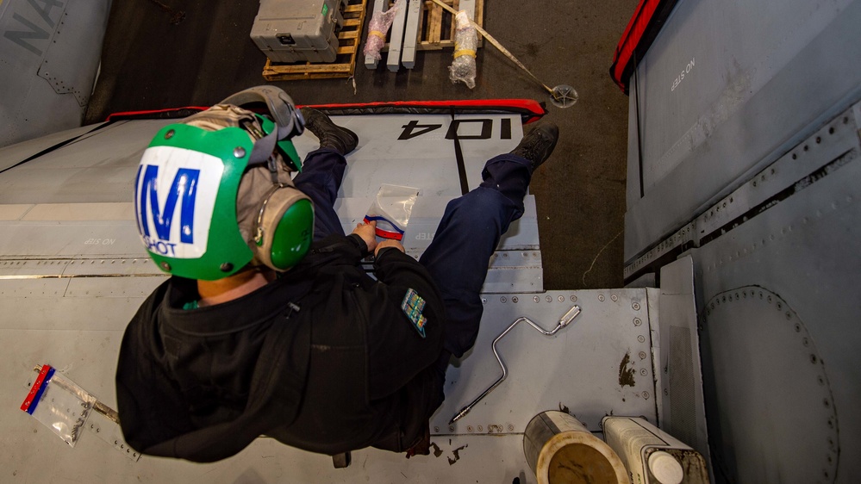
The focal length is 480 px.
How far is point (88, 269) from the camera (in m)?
1.28
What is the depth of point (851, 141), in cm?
71.0
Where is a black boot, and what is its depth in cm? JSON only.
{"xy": [329, 132], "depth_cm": 146.3}
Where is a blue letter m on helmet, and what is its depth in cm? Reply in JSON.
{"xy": [168, 210], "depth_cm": 64.4}
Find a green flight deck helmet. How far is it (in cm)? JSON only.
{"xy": [226, 189], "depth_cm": 64.9}
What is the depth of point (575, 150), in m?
1.65
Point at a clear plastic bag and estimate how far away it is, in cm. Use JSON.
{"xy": [59, 404], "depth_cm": 114.0}
